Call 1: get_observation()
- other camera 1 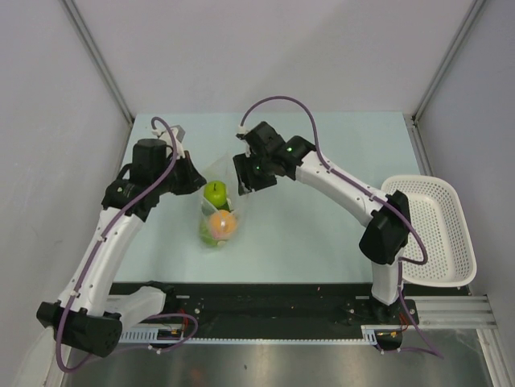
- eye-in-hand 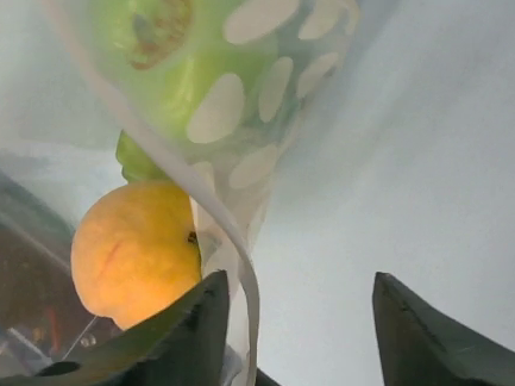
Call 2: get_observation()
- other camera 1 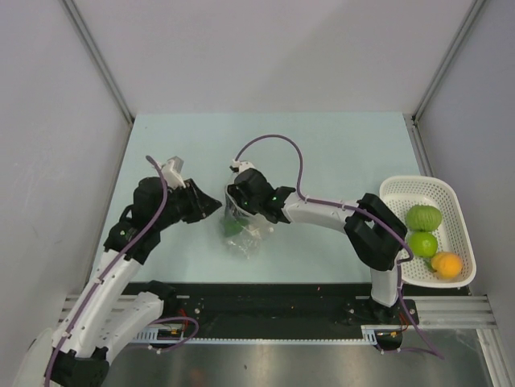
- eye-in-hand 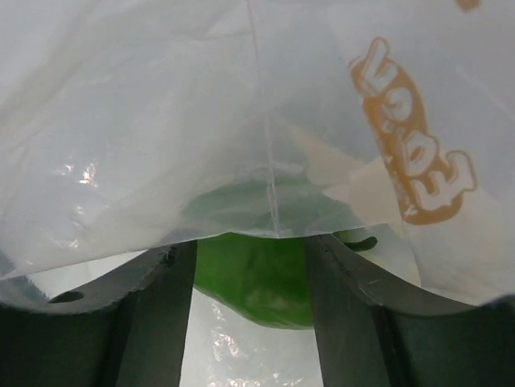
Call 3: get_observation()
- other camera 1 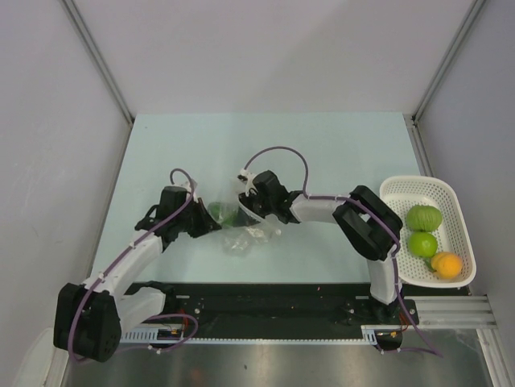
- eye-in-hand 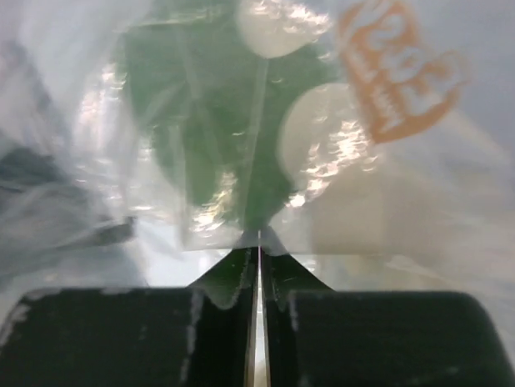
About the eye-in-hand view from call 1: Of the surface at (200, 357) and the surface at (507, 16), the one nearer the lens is the surface at (200, 357).
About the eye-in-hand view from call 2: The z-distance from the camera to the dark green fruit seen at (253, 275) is 6.4 inches.
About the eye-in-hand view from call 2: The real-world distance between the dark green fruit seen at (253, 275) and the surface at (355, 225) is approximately 2.8 inches.
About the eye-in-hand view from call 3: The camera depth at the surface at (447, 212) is 5.3 inches.
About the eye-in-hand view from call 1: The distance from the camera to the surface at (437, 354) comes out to 3.0 inches.
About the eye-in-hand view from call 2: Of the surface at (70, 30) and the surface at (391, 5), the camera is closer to the surface at (391, 5).
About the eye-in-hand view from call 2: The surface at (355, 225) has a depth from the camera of 8.0 inches.
